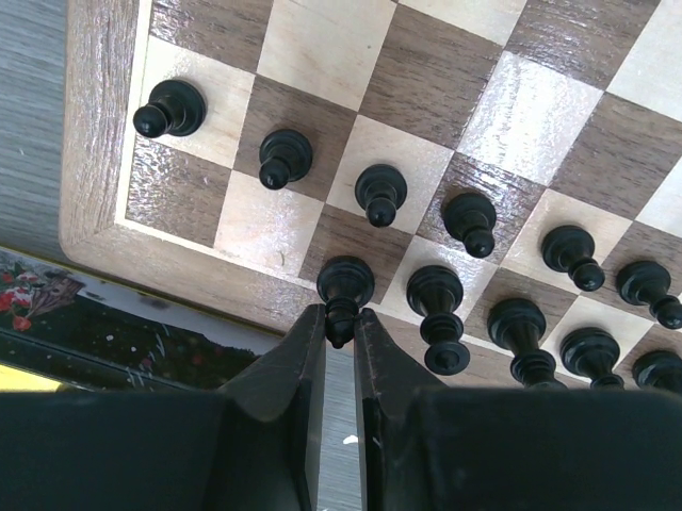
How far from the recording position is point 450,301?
0.479 feet

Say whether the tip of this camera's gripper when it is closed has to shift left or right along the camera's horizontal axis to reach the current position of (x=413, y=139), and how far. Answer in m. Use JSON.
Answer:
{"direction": "right", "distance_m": 0.022}

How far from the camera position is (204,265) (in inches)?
6.34

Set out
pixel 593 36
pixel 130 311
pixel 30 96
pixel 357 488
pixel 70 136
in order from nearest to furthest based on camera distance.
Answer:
1. pixel 593 36
2. pixel 70 136
3. pixel 30 96
4. pixel 130 311
5. pixel 357 488

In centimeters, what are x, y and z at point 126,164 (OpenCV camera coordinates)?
(-6.7, -2.9, 14.5)

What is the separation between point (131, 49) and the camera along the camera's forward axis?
5.07 inches

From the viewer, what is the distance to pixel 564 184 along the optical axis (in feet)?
0.451

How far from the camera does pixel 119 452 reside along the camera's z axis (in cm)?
3.1

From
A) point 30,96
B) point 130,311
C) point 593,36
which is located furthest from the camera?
point 130,311

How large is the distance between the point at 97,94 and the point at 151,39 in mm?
24

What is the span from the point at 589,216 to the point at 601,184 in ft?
0.034

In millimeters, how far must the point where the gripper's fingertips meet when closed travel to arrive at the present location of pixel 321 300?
17

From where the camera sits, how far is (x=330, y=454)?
0.240m

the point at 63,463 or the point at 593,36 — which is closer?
the point at 63,463

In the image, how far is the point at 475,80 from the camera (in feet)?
0.411

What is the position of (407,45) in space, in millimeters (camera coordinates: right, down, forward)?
(18, -56, 123)

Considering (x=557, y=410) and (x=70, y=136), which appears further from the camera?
(x=70, y=136)

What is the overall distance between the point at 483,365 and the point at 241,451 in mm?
148

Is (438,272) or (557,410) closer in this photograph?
(557,410)

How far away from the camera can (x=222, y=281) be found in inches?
6.45

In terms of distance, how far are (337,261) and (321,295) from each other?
0.013 metres

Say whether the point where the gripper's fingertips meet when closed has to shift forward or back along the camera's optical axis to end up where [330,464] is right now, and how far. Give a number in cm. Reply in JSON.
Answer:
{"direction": "forward", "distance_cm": 9.5}

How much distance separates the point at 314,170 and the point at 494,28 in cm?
6.2

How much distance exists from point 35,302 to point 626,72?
209mm

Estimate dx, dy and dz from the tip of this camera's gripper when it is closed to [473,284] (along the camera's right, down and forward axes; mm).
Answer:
(46, -10, 7)

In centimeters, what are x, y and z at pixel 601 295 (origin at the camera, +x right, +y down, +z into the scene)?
(8.9, 1.4, 15.5)

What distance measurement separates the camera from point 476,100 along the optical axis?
0.128 meters
